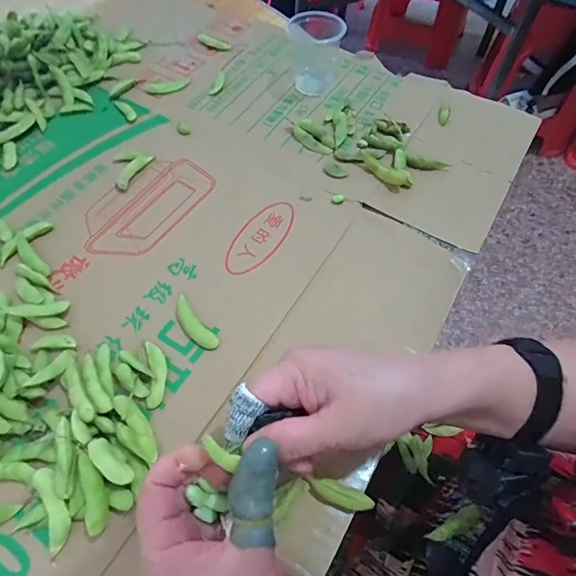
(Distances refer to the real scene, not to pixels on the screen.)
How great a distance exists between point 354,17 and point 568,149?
1.114 m

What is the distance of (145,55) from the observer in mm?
528

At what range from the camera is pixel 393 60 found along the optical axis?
1.983 m

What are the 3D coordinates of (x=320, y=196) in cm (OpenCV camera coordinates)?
(3.3, -9.2, 41.9)

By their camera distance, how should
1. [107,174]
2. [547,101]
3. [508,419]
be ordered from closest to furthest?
[508,419] < [107,174] < [547,101]

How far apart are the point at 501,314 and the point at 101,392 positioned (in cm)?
111.2

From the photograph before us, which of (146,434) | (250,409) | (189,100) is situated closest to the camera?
(250,409)

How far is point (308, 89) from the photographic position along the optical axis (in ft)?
1.638

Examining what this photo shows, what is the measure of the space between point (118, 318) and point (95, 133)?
24.3 centimetres

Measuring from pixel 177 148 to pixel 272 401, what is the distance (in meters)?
0.325

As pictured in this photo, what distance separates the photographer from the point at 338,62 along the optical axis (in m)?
0.532

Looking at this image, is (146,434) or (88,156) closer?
(146,434)

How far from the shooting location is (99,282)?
36.4 cm

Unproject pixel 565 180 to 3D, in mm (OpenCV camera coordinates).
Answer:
(938, -362, 1404)

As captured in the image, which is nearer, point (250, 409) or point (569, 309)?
point (250, 409)

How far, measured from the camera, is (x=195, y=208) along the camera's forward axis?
41.6 centimetres

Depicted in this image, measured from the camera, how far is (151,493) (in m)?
0.222

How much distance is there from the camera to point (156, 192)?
0.425m

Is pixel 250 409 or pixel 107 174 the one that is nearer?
pixel 250 409

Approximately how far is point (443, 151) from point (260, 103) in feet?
0.719

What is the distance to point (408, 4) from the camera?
5.487 ft

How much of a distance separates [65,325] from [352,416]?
9.80 inches

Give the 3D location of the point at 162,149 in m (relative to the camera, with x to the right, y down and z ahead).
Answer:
(-0.137, -0.151, 0.451)
